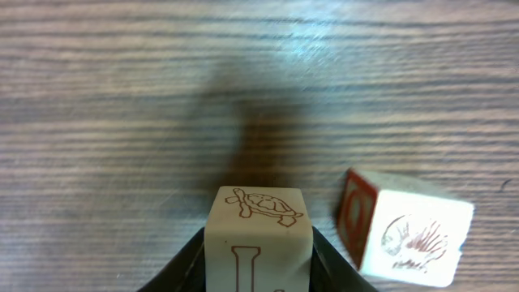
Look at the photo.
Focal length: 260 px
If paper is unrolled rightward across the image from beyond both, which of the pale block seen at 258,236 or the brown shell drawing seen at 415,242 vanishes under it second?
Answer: the brown shell drawing
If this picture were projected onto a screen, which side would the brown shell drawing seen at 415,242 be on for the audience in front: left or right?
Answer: right
